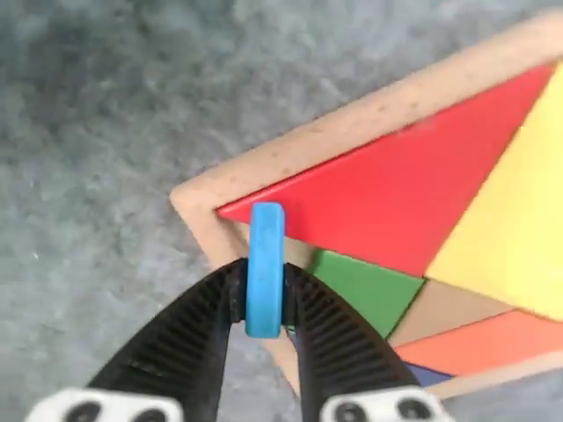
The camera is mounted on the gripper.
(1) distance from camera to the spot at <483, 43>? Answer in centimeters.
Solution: 11.0 centimeters.
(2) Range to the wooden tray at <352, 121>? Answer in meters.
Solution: 0.113 meters.
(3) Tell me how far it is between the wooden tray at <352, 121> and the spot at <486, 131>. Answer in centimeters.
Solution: 3.8 centimeters.
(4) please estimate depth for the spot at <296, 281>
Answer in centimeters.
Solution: 11.5 centimeters.
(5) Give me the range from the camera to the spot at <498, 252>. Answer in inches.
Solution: 5.2 inches.
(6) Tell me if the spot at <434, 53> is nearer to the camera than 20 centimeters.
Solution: Yes.
